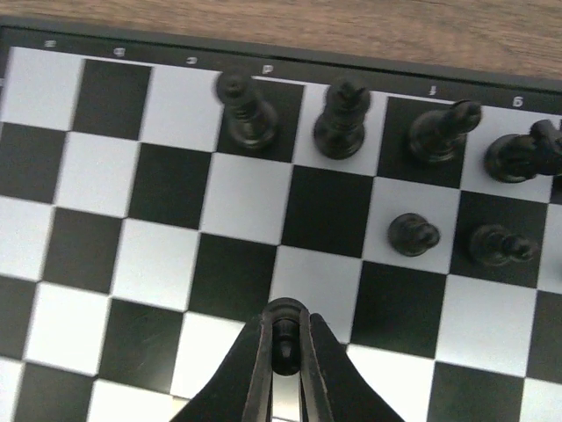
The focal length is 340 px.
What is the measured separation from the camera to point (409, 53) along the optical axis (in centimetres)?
14.8

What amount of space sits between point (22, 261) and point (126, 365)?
0.202ft

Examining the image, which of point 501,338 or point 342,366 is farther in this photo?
point 501,338

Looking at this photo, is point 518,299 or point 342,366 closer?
point 342,366

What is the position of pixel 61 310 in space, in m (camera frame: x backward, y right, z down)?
(-0.138, -0.089, 0.041)

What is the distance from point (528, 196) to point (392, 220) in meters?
0.05

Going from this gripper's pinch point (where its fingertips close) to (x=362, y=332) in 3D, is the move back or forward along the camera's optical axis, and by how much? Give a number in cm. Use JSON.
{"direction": "forward", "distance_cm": 3.1}

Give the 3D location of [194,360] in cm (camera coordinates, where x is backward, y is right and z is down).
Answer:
(-13.1, -3.3, 5.8)

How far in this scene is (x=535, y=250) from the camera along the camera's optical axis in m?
0.10

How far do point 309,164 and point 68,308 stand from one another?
0.11 m

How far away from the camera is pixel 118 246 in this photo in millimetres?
137

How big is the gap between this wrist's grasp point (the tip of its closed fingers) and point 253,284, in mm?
38

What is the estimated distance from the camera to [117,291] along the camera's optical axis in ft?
0.45

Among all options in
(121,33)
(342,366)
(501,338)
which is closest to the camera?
(342,366)

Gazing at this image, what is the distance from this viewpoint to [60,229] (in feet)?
0.46

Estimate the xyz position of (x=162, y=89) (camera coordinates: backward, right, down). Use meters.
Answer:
(-0.139, -0.048, -0.050)

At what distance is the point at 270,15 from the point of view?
155 mm

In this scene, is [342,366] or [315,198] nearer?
[342,366]

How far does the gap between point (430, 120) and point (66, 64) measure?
0.486ft

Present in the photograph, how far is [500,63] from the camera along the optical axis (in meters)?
0.14

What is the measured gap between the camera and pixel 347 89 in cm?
8.9

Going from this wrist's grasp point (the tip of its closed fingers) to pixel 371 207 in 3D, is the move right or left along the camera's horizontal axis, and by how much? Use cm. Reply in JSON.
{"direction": "right", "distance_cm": 3.3}

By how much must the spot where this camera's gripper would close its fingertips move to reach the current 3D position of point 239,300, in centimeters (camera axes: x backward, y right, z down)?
(-3.6, -1.7, 0.0)

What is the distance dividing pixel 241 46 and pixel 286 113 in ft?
0.11

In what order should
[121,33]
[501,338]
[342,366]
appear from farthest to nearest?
1. [121,33]
2. [501,338]
3. [342,366]

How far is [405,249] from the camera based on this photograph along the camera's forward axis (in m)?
0.12

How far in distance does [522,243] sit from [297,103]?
0.09 m
